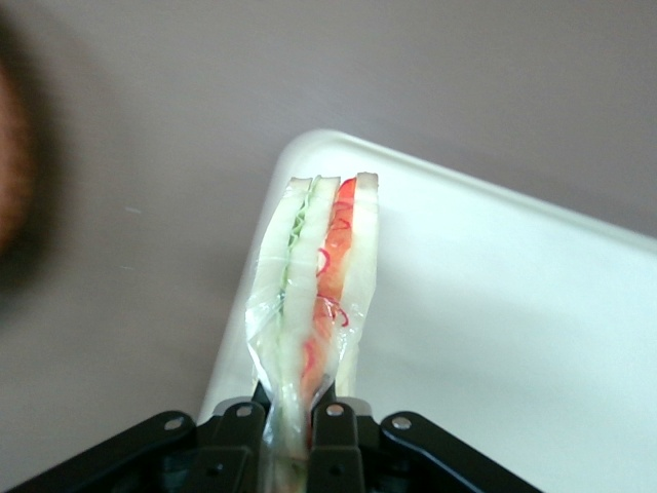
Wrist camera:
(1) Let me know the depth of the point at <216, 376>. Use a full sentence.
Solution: From the lens, the point at <216, 376> is about 11.7 inches away.
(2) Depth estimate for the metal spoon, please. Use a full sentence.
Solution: This photo doesn't show any metal spoon.
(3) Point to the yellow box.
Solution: This image doesn't seem to have a yellow box in it.
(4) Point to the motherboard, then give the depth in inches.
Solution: No motherboard in view, so I can't say.
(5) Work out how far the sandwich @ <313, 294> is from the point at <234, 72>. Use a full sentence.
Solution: The actual distance between the sandwich @ <313, 294> and the point at <234, 72> is close to 7.9 inches.
